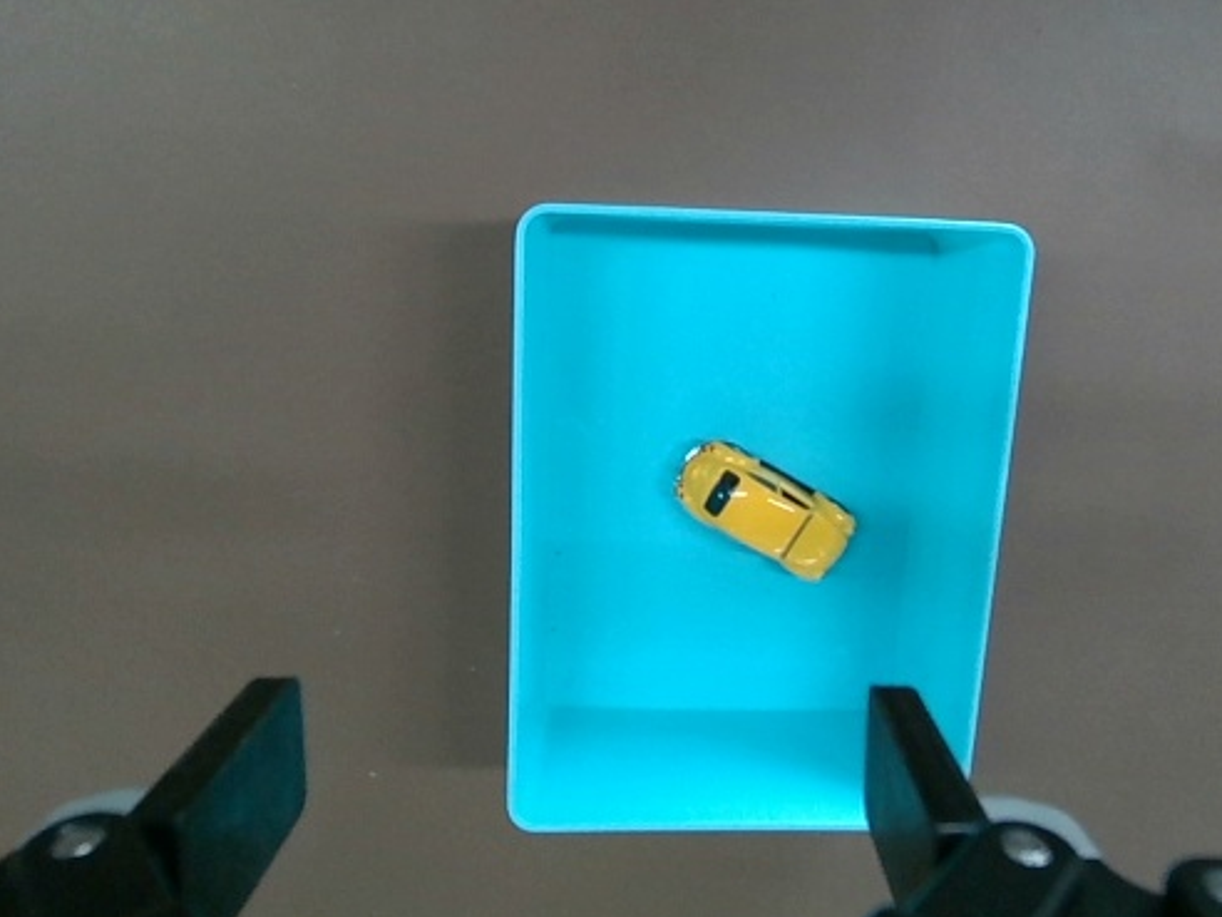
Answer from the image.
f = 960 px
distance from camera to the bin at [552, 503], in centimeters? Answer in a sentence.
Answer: The estimated depth of the bin at [552, 503] from the camera is 56.4 centimeters.
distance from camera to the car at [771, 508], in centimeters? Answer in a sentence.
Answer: The estimated depth of the car at [771, 508] from the camera is 53.8 centimeters.
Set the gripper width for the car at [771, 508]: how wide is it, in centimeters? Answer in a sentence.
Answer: The real width of the car at [771, 508] is roughly 4.5 centimeters.
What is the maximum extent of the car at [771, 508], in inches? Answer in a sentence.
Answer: The longest visible dimension of the car at [771, 508] is 4.1 inches.
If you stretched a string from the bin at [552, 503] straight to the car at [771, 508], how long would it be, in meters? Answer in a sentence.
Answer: The estimated distance from the car at [771, 508] to the bin at [552, 503] is 0.128 meters.
